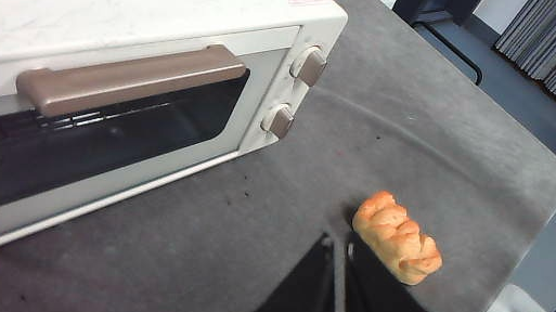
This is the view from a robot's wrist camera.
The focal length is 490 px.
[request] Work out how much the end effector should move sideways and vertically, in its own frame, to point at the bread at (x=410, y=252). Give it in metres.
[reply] Right by 0.072 metres and down by 0.229 metres.
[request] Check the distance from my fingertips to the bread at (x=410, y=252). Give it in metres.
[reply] Approx. 0.409 metres.
